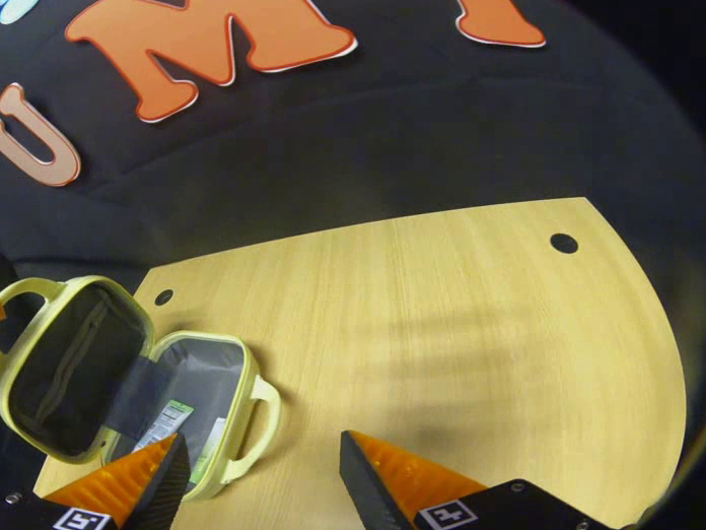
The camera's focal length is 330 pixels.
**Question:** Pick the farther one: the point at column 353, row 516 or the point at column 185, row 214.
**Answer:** the point at column 185, row 214

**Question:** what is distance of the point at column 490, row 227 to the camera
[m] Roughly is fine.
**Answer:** 0.61m

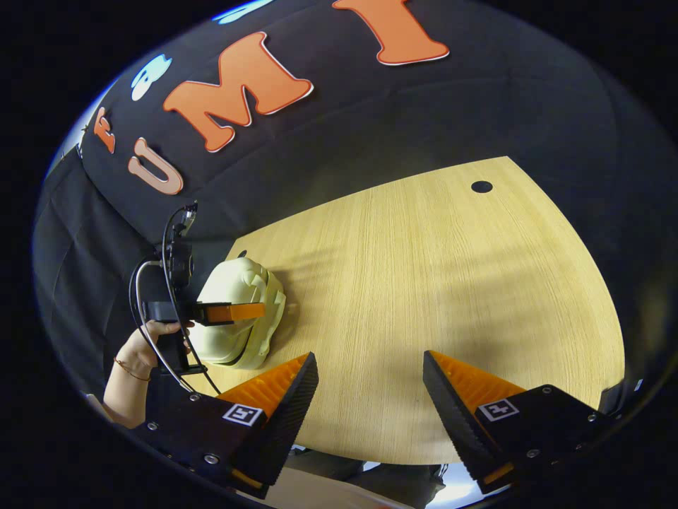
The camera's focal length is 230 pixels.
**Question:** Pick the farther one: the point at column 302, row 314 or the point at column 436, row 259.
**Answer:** the point at column 302, row 314

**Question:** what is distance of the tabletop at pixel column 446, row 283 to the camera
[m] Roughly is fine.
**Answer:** 0.39m

